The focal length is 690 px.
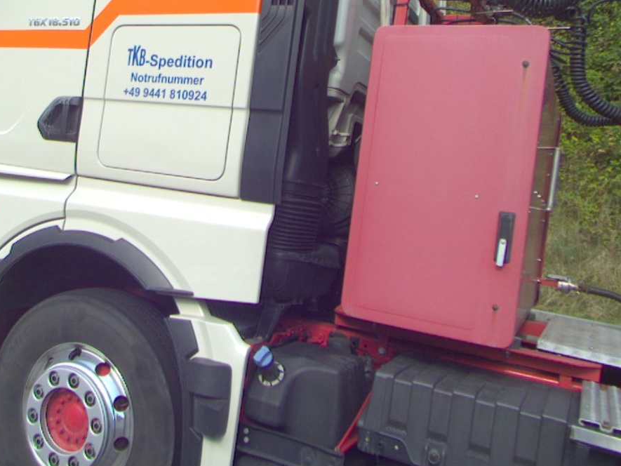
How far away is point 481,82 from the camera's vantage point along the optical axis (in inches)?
100

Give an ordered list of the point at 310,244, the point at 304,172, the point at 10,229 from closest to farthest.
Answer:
the point at 304,172 → the point at 310,244 → the point at 10,229

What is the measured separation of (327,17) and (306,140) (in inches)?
17.0

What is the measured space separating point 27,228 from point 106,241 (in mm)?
430

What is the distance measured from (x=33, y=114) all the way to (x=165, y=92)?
2.25 feet

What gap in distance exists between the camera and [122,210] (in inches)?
106

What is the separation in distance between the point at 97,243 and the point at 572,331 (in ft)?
6.90

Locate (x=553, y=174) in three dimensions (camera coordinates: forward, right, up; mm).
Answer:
(2479, 782, 192)

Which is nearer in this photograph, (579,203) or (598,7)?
(579,203)

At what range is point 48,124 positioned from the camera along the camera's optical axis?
2848 millimetres

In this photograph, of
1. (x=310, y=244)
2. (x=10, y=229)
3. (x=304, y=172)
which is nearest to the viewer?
(x=304, y=172)

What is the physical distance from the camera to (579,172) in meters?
2.56

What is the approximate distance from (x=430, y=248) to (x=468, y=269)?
0.46 ft

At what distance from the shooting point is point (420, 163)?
2613 mm

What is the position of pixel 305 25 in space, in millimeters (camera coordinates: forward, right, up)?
(2439, -17, 701)

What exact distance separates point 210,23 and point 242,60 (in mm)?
212

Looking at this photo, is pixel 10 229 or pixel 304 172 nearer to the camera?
pixel 304 172

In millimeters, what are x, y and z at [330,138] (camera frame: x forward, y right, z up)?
(2690, 72, 349)

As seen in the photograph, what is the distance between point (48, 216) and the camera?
9.17 feet

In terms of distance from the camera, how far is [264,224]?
250 centimetres

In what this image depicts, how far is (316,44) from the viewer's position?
243 centimetres

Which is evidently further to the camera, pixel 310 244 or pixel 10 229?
pixel 10 229

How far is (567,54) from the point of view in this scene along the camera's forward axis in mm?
2460
